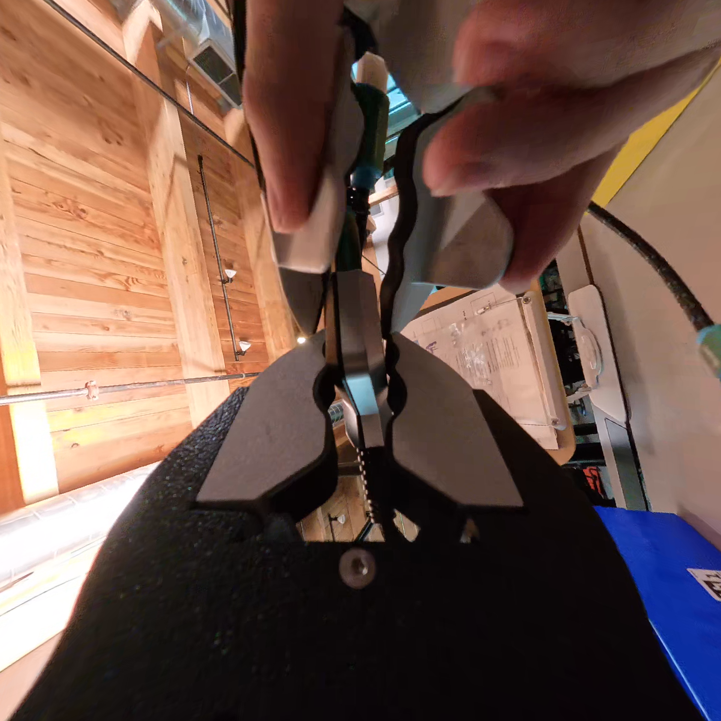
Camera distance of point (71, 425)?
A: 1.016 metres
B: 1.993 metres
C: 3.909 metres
B: 1.993 metres
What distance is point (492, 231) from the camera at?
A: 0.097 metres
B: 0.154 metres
A: 0.097 metres
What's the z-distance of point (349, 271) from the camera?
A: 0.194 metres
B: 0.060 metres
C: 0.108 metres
C: 0.108 metres
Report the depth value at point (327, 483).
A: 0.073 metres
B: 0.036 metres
A: 0.073 metres
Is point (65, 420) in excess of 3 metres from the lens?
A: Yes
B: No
B: No
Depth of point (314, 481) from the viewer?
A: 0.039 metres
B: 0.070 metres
B: 0.070 metres
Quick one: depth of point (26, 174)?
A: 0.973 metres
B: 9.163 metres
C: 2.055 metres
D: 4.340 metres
C: 2.055 metres
